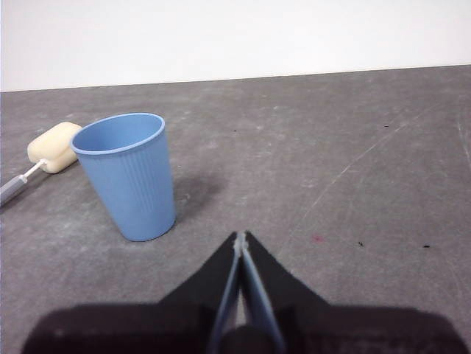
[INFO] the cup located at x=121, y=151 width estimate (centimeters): 6.7
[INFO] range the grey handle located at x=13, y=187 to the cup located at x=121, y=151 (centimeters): 25.2
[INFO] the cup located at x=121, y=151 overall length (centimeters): 12.1
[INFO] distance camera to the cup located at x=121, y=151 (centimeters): 25.2
